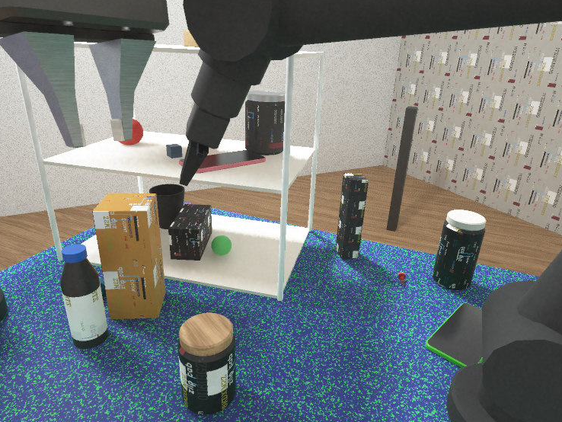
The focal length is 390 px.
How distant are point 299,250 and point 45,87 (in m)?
0.673

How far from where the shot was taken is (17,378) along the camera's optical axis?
0.520m

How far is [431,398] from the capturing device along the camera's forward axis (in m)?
0.513

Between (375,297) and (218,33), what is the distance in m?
0.520

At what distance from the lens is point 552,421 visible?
0.392 meters

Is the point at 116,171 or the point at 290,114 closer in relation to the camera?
the point at 290,114

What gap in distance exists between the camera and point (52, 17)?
203 millimetres

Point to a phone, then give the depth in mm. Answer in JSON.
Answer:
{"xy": [228, 161], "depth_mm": 735}

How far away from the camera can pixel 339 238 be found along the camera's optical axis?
0.854 meters

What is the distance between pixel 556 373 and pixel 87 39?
1.587ft

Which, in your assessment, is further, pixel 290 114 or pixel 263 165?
pixel 263 165

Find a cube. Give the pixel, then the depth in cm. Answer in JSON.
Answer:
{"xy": [174, 151], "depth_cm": 76.3}

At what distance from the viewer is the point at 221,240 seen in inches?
31.74

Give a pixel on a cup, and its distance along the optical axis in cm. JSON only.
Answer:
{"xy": [168, 203], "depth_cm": 89.7}

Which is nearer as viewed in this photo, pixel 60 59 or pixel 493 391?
pixel 60 59

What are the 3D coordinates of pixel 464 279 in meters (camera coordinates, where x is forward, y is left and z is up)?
(0.734, -0.348, -0.131)

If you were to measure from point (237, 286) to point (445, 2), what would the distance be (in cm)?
55.0

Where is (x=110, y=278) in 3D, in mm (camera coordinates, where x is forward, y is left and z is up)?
(606, 263, -104)

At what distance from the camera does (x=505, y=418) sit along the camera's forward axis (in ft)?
1.430

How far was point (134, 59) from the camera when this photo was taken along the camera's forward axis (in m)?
0.252
